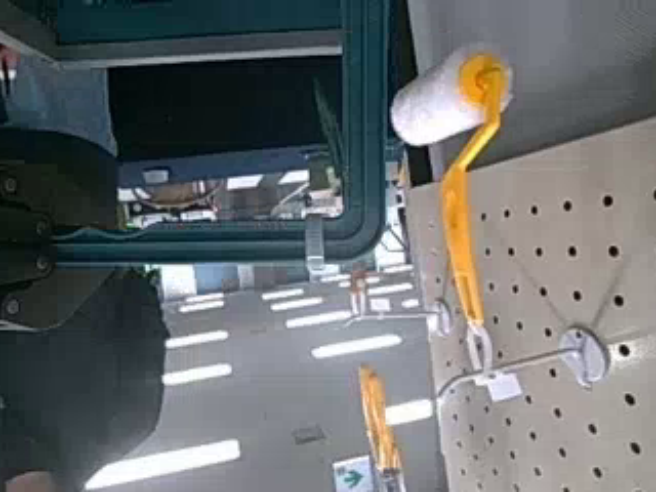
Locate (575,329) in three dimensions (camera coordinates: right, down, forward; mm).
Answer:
(158, 54, 296)

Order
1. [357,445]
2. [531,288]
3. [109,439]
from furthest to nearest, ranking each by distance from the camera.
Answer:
[357,445] → [109,439] → [531,288]

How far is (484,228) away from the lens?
1.234 ft

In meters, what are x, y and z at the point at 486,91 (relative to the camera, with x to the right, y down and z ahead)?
(0.079, -0.078, 0.229)

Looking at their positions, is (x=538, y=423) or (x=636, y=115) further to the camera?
(x=538, y=423)

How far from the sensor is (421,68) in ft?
1.63

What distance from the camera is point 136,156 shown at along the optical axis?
1.49 meters

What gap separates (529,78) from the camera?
0.36 m

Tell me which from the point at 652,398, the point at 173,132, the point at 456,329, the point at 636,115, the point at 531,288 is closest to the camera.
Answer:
the point at 652,398

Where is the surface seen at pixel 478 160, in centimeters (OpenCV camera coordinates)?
(14.2, -8.1, 43.2)

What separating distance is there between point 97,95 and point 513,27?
0.79 meters

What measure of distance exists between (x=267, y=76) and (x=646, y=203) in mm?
1509

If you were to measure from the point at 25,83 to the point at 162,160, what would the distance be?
2.411ft

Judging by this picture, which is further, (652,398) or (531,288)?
(531,288)

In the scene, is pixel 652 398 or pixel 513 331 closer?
pixel 652 398

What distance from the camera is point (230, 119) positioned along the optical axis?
1539 millimetres

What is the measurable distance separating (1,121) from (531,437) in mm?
995

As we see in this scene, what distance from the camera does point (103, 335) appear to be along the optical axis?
812 mm

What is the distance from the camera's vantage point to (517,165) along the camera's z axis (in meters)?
0.33

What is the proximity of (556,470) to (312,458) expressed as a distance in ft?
10.53

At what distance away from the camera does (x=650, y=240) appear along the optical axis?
0.24 m

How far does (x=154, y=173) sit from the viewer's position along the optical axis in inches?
63.24

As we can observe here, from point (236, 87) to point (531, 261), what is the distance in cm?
143.5
